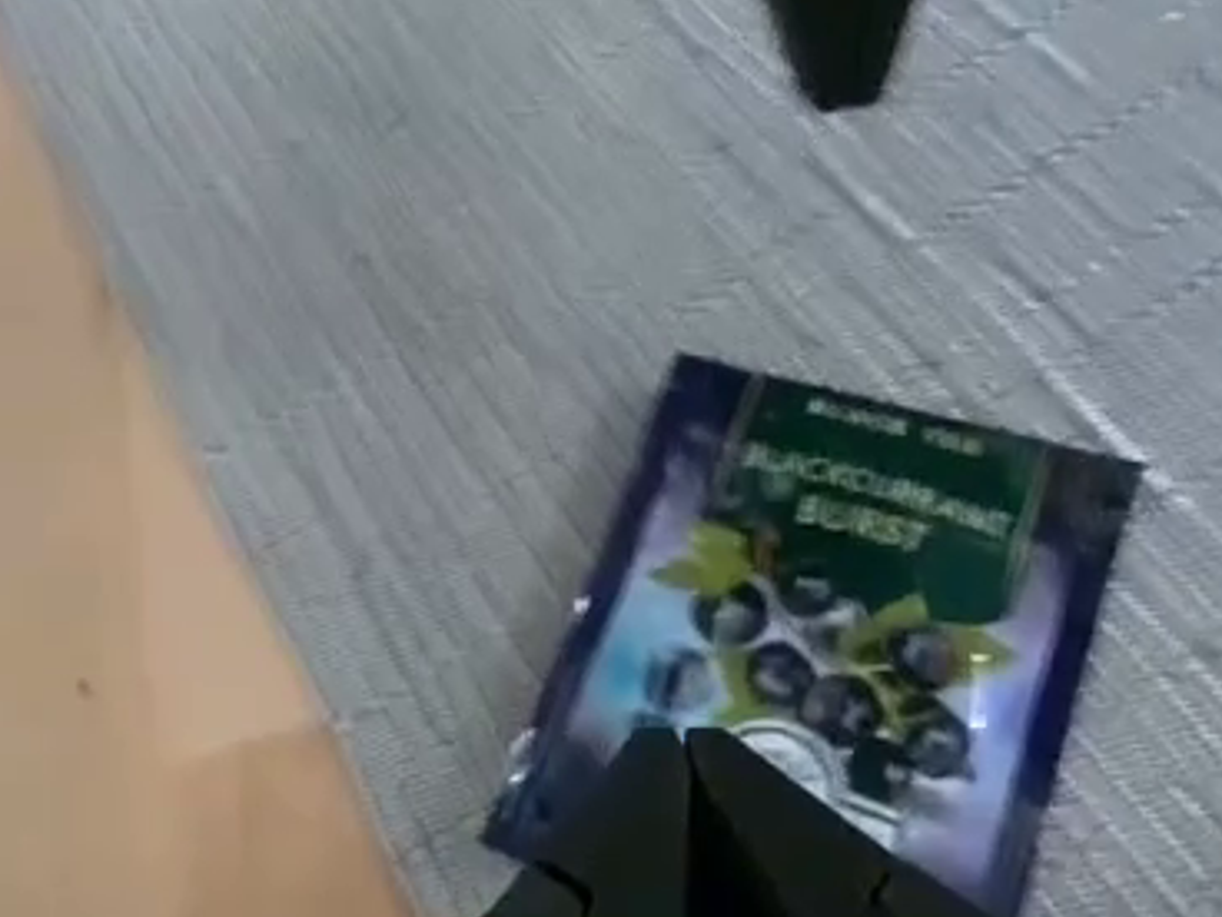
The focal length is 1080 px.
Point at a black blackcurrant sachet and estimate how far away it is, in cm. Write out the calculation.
Pixel: (841, 616)
Edges: (584, 592), (1067, 725)
Span in pixels = √((1067 - 584)² + (725 - 592)²) = 501 px
Real span ≈ 6.5 cm
Distance from the camera = focal length · real span / span in pixels = 1080 · 6.5 / 501 = 14.0 cm
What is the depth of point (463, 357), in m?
0.176
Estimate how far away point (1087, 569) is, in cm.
14.0
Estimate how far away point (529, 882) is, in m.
0.071
